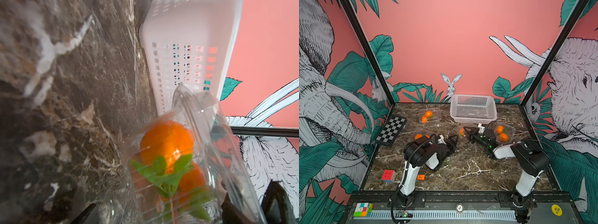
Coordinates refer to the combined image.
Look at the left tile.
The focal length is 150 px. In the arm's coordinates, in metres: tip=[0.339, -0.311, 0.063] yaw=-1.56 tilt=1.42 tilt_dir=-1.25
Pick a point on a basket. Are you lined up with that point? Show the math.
Basket: at (180, 33)
Where the gripper would land if it went straight down: (89, 202)
Offset right in the image ≈ 0.104 m
Offset up in the image ≈ 0.138 m
Image right, in the arm's axes = (cos(yaw), sin(yaw)) = (cos(-1.56), sin(-1.56)) = (0.011, -1.000)
Image up, in the arm's axes = (-sin(yaw), cos(yaw)) = (1.000, 0.011)
Move = offset right · image right + offset up · image up = 0.104 · (0.011, -1.000) + 0.138 · (1.000, 0.011) = (0.139, -0.102) m
Target = tip + move = (0.339, -0.311) + (0.139, -0.102) = (0.478, -0.413) m
Distance to move = √(0.139² + (-0.102)²) = 0.172 m
Lined up (within 0.02 m)? 0.172 ≥ 0.02, so no
